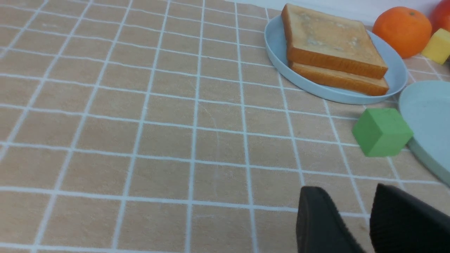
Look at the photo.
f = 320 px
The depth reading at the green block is 29 centimeters.
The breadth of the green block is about 5 centimeters.
